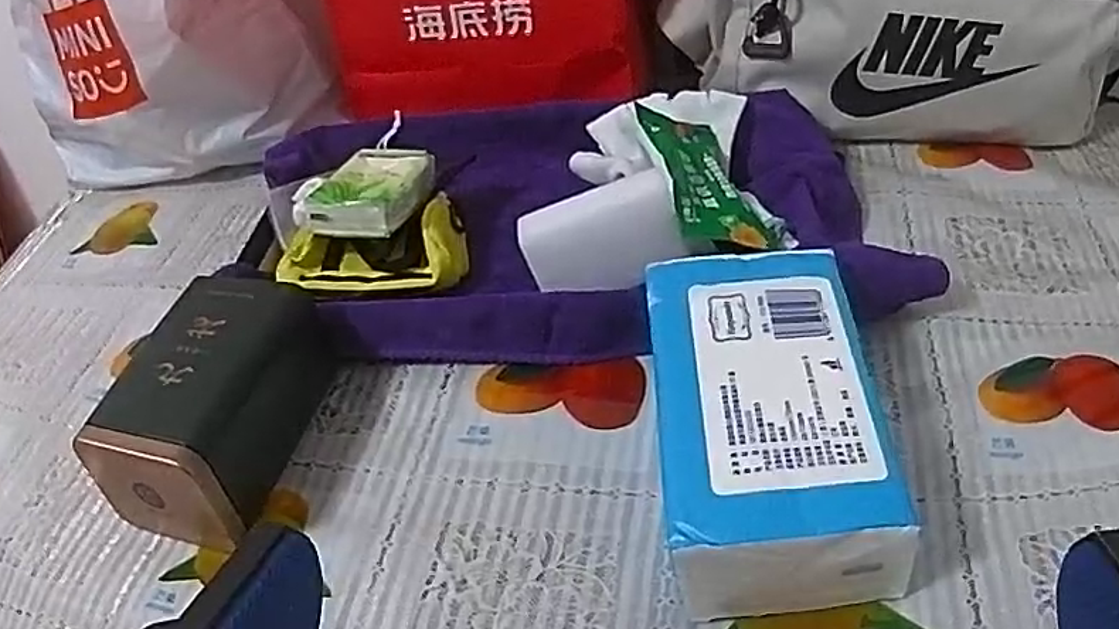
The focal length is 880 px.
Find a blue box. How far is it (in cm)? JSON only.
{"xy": [786, 492], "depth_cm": 29.9}
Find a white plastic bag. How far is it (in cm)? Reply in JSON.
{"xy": [165, 57], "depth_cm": 50.7}
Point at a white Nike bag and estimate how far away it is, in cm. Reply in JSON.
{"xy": [904, 6], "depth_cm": 54.2}
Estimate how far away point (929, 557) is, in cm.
33.9
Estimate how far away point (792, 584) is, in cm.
30.5
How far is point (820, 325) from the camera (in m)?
0.365
